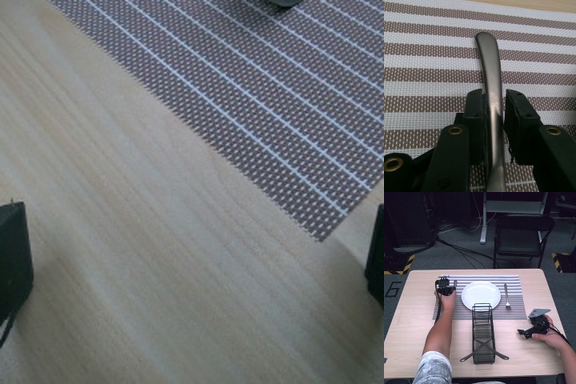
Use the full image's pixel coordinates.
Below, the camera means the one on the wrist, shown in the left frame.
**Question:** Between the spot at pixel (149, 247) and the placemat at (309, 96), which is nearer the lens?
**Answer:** Pretty sure it's the spot at pixel (149, 247).

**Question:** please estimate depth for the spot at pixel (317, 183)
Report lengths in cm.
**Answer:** 11.3 cm, roughly.

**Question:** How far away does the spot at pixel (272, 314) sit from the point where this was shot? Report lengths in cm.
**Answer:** About 9.5 cm from the camera.

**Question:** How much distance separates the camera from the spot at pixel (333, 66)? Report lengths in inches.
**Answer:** The camera is 5.3 in from the spot at pixel (333, 66).

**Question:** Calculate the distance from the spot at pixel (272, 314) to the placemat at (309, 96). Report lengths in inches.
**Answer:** roughly 3.1 in

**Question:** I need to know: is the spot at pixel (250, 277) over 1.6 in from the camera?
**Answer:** Yes.

